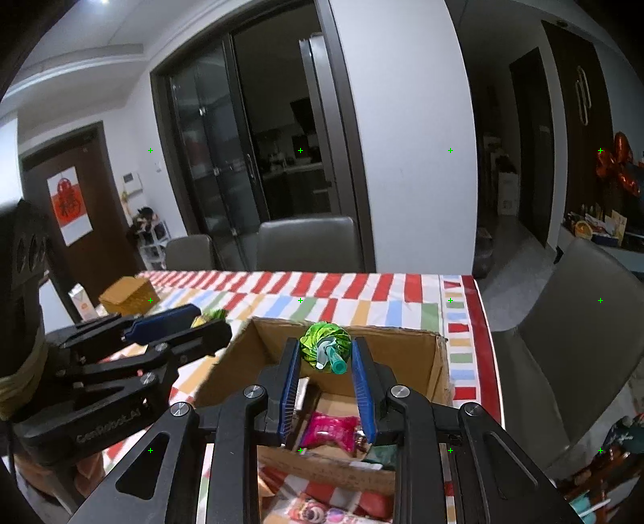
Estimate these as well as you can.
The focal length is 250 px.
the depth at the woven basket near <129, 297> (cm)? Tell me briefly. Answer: Looks like 60.1 centimeters.
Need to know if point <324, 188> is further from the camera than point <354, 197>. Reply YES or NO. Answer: YES
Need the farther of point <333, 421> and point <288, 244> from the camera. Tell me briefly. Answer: Point <288, 244> is deeper.
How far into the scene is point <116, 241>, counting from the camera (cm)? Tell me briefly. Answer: It's 168.2 centimeters away.
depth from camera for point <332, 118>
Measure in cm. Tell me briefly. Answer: About 121.7 centimeters.
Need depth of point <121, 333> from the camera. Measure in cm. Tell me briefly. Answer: About 12.3 centimeters.
